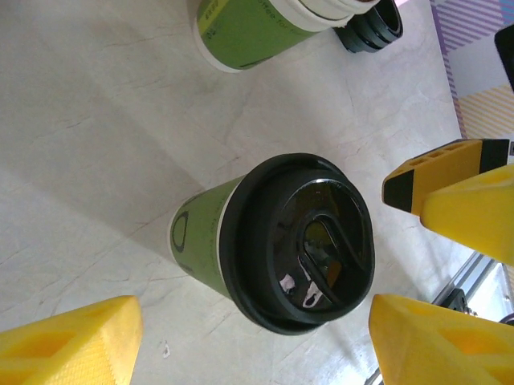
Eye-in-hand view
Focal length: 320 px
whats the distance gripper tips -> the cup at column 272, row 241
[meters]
0.046 m
